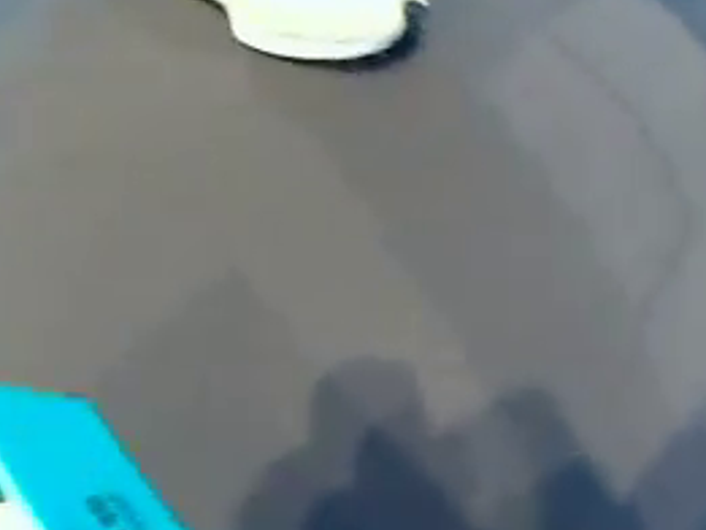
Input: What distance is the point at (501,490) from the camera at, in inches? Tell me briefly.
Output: I'd estimate 13.0 inches.
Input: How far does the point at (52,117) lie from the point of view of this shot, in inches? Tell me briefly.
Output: Its depth is about 17.5 inches.
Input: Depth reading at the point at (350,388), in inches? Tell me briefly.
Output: Roughly 14.1 inches.
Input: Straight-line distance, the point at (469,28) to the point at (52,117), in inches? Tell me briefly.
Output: Approximately 14.2 inches.
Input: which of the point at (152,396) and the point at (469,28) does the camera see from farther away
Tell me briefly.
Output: I'd go with the point at (469,28).
